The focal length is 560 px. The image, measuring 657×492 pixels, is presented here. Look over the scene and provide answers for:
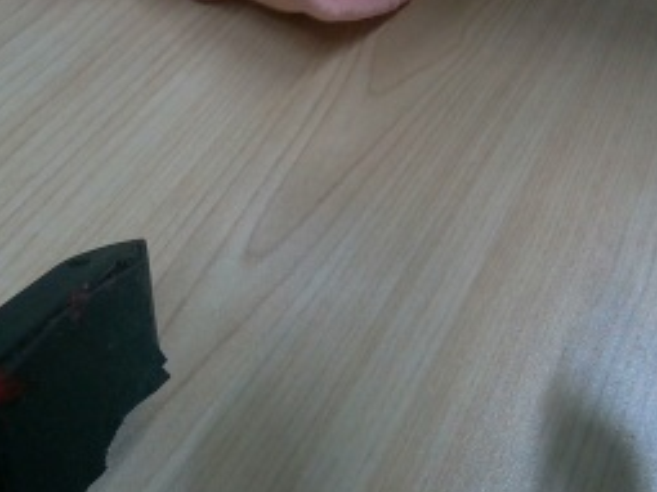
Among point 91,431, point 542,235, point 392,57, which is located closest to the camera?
point 91,431

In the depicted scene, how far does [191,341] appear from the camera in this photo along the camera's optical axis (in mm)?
120

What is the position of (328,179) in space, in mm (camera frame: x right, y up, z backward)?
(0, 17, -141)

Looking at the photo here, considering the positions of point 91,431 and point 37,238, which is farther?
point 37,238

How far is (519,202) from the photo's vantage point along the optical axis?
13.3 centimetres

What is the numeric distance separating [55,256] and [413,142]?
91 mm

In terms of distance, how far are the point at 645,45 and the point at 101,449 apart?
173 millimetres

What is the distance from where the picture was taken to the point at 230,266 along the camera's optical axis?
12.9 centimetres

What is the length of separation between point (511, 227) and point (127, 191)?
94mm

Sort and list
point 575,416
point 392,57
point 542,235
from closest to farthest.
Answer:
point 575,416 < point 542,235 < point 392,57

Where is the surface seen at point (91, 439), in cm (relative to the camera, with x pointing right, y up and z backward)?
(-3.2, -2.6, -7.7)

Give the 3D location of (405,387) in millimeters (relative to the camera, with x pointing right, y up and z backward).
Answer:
(16, -29, -112)

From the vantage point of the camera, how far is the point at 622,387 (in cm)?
10.8

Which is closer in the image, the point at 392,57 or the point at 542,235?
the point at 542,235

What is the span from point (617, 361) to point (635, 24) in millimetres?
112

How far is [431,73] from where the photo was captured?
6.24 inches

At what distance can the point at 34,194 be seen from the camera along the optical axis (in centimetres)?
14.4

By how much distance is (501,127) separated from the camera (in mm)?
146

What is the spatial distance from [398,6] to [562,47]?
0.052 metres

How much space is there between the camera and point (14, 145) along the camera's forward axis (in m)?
0.153

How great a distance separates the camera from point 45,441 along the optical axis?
67 mm

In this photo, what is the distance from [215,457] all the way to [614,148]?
0.121 meters

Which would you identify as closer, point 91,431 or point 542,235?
point 91,431
